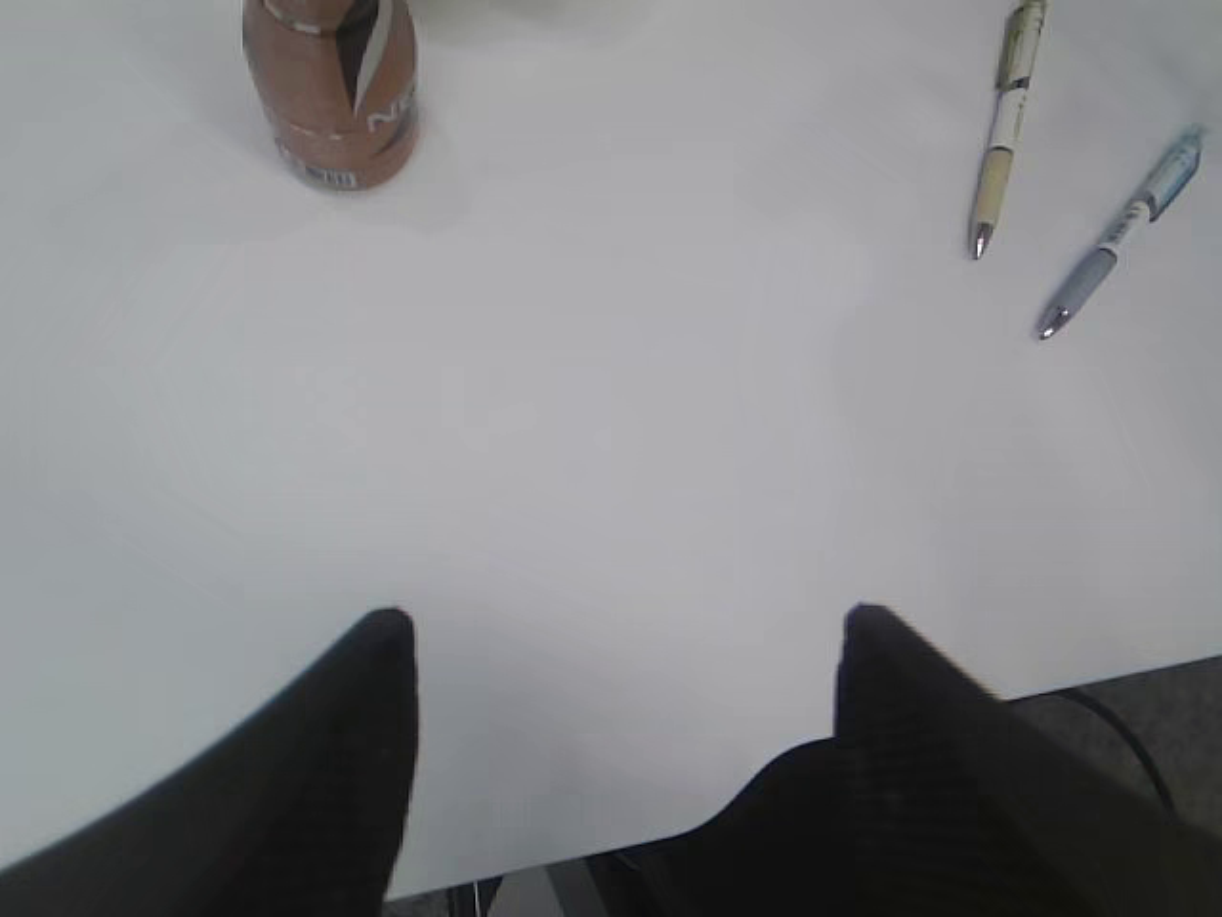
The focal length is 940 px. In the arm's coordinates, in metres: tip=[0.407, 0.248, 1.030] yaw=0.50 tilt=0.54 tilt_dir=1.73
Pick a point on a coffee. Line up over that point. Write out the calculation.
Coffee: at (335, 94)
Spot straight below the gripper: (489, 592)
Offset right in the image ≈ -0.060 m
Offset up in the image ≈ 0.164 m
Image right, in the arm's axes = (cos(yaw), sin(yaw)) = (cos(0.50), sin(0.50)) = (0.878, 0.479)
Image up, in the arm's axes = (-sin(yaw), cos(yaw)) = (-0.479, 0.878)
Move = offset right * image right + offset up * image up = -0.060 * (0.878, 0.479) + 0.164 * (-0.479, 0.878) = (-0.131, 0.115) m
Goal = tip + move = (0.407, 0.248) + (-0.131, 0.115) = (0.276, 0.363) m
Length of the move = sqrt((-0.131)^2 + 0.115^2) = 0.174 m
Lined up already (within 0.02 m)? 0.174 >= 0.02, so no
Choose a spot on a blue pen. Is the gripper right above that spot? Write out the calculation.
Blue pen: at (1123, 235)
Spot straight below the gripper: (489, 592)
Offset right in the image ≈ 0.301 m
Offset up in the image ≈ 0.172 m
Image right, in the arm's axes = (cos(yaw), sin(yaw)) = (cos(0.50), sin(0.50)) = (0.878, 0.479)
Image up, in the arm's axes = (-sin(yaw), cos(yaw)) = (-0.479, 0.878)
Move = offset right * image right + offset up * image up = 0.301 * (0.878, 0.479) + 0.172 * (-0.479, 0.878) = (0.182, 0.295) m
Goal = tip + move = (0.407, 0.248) + (0.182, 0.295) = (0.589, 0.543) m
Length of the move = sqrt(0.182^2 + 0.295^2) = 0.347 m
Lined up (within 0.02 m)? 0.347 >= 0.02, so no
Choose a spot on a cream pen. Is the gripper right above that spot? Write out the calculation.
Cream pen: at (1007, 119)
Spot straight below the gripper: (489, 592)
Offset right in the image ≈ 0.240 m
Offset up in the image ≈ 0.224 m
Image right, in the arm's axes = (cos(yaw), sin(yaw)) = (cos(0.50), sin(0.50)) = (0.878, 0.479)
Image up, in the arm's axes = (-sin(yaw), cos(yaw)) = (-0.479, 0.878)
Move = offset right * image right + offset up * image up = 0.240 * (0.878, 0.479) + 0.224 * (-0.479, 0.878) = (0.103, 0.312) m
Goal = tip + move = (0.407, 0.248) + (0.103, 0.312) = (0.510, 0.560) m
Length of the move = sqrt(0.103^2 + 0.312^2) = 0.329 m
Lined up (within 0.02 m)? 0.329 >= 0.02, so no
